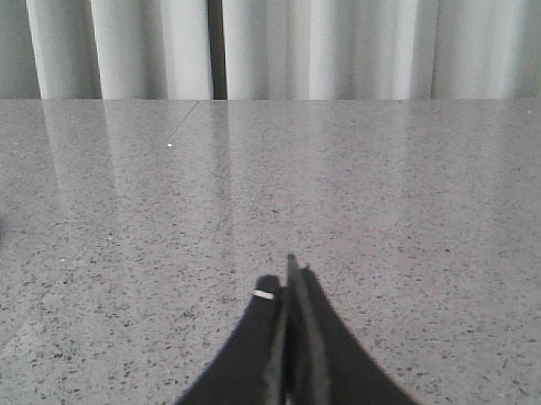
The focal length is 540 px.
Which has the larger distance to the camera, the point at (297, 1) or the point at (98, 154)? point at (297, 1)
quick q: the point at (191, 34) under 37 cm from the cam? Write 1 for yes and 0 for no. 0
How far does the camera sit from the point at (230, 31)? (in centimeters) Digits only. 71.0
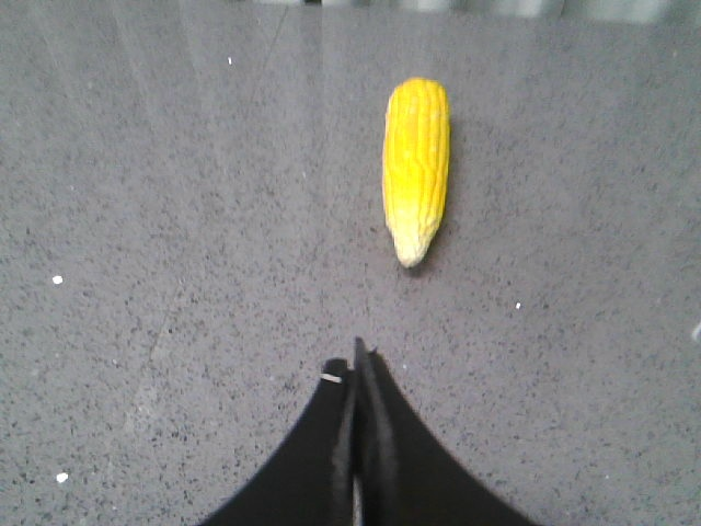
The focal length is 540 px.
Which has the larger distance to the camera, the point at (25, 122) or the point at (179, 286)? point at (25, 122)
quick q: the point at (31, 42) under 100 cm from the cam? Write 1 for yes and 0 for no. 1
How far does the camera sit from the point at (645, 452)? (in centimeters) Digits only. 28.6
